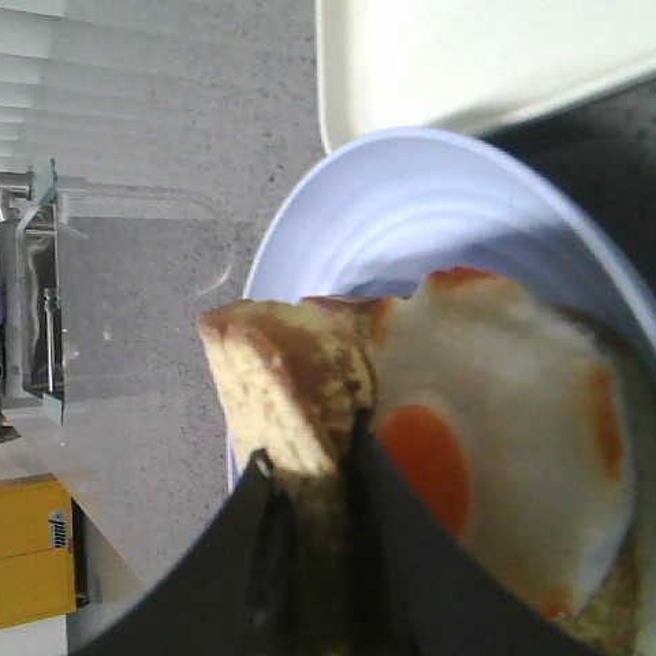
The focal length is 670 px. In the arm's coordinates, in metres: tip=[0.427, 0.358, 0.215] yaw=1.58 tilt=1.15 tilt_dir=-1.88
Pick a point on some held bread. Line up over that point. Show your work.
Held bread: at (284, 391)
Where the gripper would land: (592, 444)
Error right in the picture ≈ 0.017 m, ignoring height (the point only appears left of the landing spot because of the viewpoint)
Error up in the picture ≈ 0.022 m
Picture right, in the arm's axes = (cos(yaw), sin(yaw)) = (cos(1.58), sin(1.58)) = (-0.009, 1.000)
Picture up, in the arm's axes = (-sin(yaw), cos(yaw)) = (-1.000, -0.009)
Move = error right × picture right + error up × picture up = 0.017 × (-0.009, 1.000) + 0.022 × (-1.000, -0.009) = (-0.022, 0.017) m
New position = tip + move = (0.427, 0.358) + (-0.022, 0.017) = (0.405, 0.375) m
Distance to move = √((-0.022)² + 0.017²) = 0.028 m
Lined up to begin with (within 0.02 m)? 0.028 ≥ 0.02, so no
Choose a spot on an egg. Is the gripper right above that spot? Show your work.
Egg: at (502, 451)
Where the gripper would land: (592, 444)
Error right in the picture ≈ 0.016 m, ignoring height (the point only appears left of the landing spot because of the viewpoint)
Error up in the picture ≈ 0.007 m
Picture right, in the arm's axes = (cos(yaw), sin(yaw)) = (cos(1.58), sin(1.58)) = (-0.009, 1.000)
Picture up, in the arm's axes = (-sin(yaw), cos(yaw)) = (-1.000, -0.009)
Move = error right × picture right + error up × picture up = 0.016 × (-0.009, 1.000) + 0.007 × (-1.000, -0.009) = (-0.007, 0.016) m
New position = tip + move = (0.427, 0.358) + (-0.007, 0.016) = (0.420, 0.374) m
Distance to move = √((-0.007)² + 0.016²) = 0.017 m
Lined up (within 0.02 m)? 0.017 < 0.02, so yes
